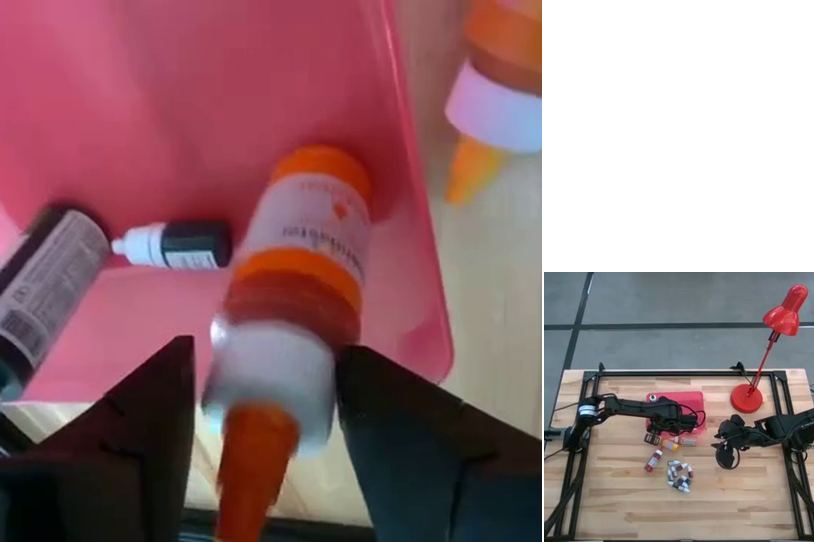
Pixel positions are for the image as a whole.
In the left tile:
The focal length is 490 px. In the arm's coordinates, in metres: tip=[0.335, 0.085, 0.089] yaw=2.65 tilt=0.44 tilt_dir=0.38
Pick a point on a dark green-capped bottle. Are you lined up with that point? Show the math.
Dark green-capped bottle: pixel (5, 332)
Going straight down, the gripper lands at: (271, 360)
Gap right in the image ≈ -0.090 m
Gap up in the image ≈ -0.030 m, after correcting for the viewing angle (in raw pixels, the point is above the landing spot)
Image right, in the arm's axes = (cos(yaw), sin(yaw)) = (cos(2.65), sin(2.65)) = (-0.882, 0.472)
Image up, in the arm's axes = (-sin(yaw), cos(yaw)) = (-0.472, -0.882)
Move = gap right × image right + gap up × image up = -0.090 × (-0.882, 0.472) + (-0.030) × (-0.472, -0.882) = (0.094, -0.016) m
Goal = tip + move = (0.335, 0.085) + (0.094, -0.016) = (0.429, 0.069) m
Length of the move = √(0.094² + (-0.016)²) = 0.095 m
Lined up (within 0.02 m)? 0.095 ≥ 0.02, so no
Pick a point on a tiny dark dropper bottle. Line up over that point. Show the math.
Tiny dark dropper bottle: pixel (180, 243)
Going straight down, the gripper lands at: (271, 360)
Gap right in the image ≈ -0.049 m
Gap up in the image ≈ -0.021 m, after correcting for the viewing angle (in raw pixels, the point is above the landing spot)
Image right, in the arm's axes = (cos(yaw), sin(yaw)) = (cos(2.65), sin(2.65)) = (-0.882, 0.472)
Image up, in the arm's axes = (-sin(yaw), cos(yaw)) = (-0.472, -0.882)
Move = gap right × image right + gap up × image up = -0.049 × (-0.882, 0.472) + (-0.021) × (-0.472, -0.882) = (0.053, -0.005) m
Goal = tip + move = (0.335, 0.085) + (0.053, -0.005) = (0.388, 0.080) m
Length of the move = √(0.053² + (-0.005)²) = 0.053 m
Lined up before the move (within 0.02 m)? 0.053 ≥ 0.02, so no
